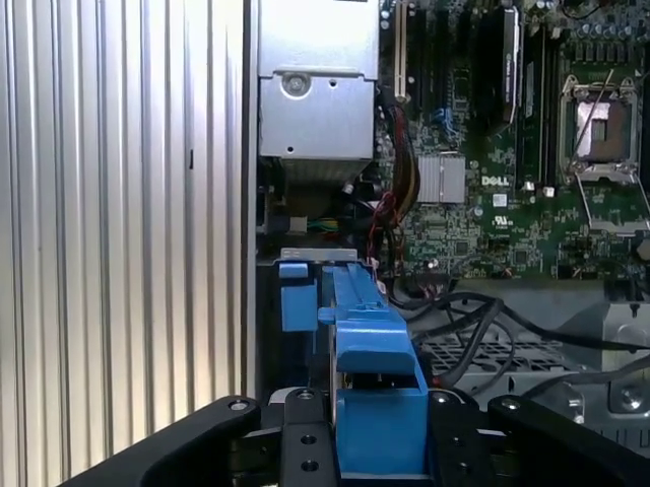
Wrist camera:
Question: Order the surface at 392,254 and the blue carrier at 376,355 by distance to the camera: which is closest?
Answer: the blue carrier at 376,355

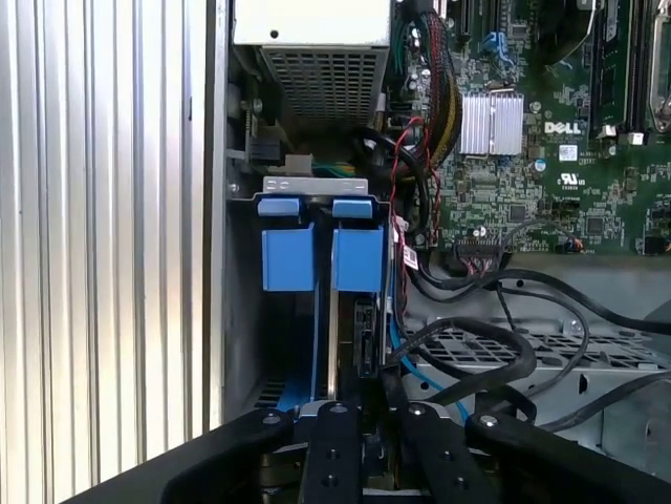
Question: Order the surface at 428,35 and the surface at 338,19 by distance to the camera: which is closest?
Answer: the surface at 338,19

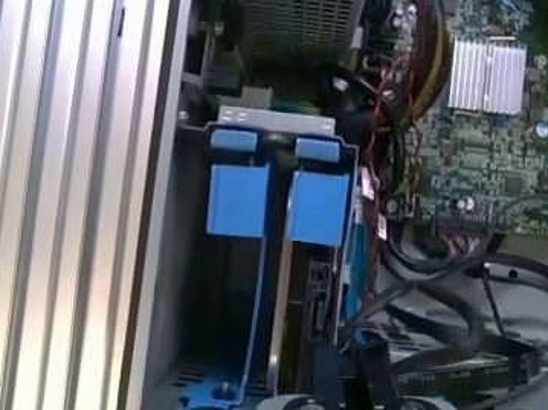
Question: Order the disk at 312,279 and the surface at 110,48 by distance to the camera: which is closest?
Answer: the disk at 312,279

